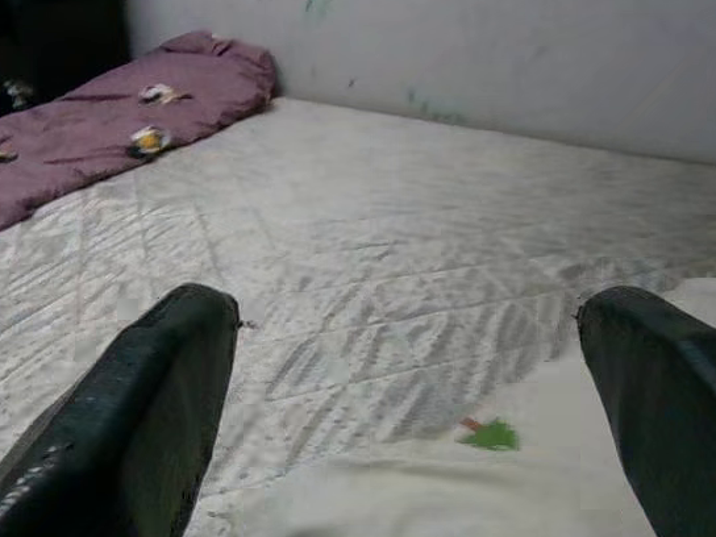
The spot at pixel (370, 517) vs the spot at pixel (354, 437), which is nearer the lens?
spot at pixel (370, 517)
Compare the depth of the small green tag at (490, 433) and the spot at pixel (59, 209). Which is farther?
spot at pixel (59, 209)
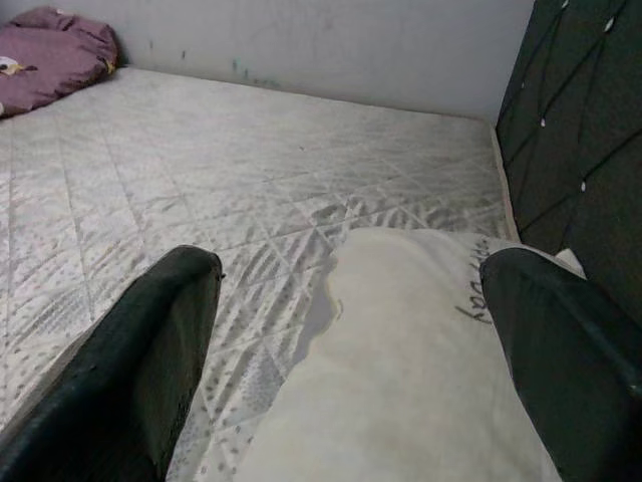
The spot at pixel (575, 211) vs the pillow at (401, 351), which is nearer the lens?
pillow at (401, 351)
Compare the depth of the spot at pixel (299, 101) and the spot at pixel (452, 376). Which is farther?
spot at pixel (299, 101)
